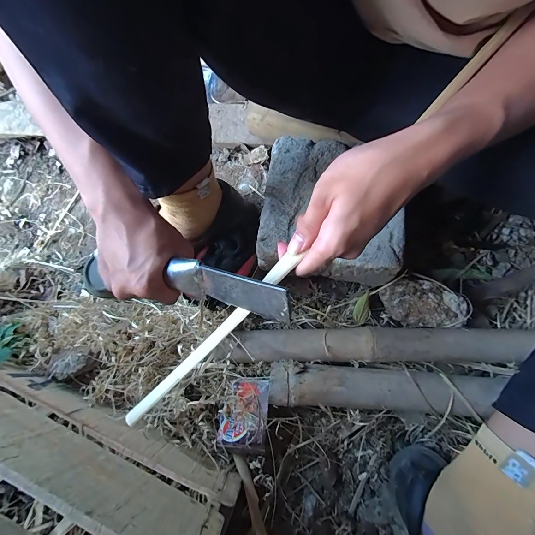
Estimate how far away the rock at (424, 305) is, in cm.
42.0
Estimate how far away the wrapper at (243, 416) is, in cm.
38.6
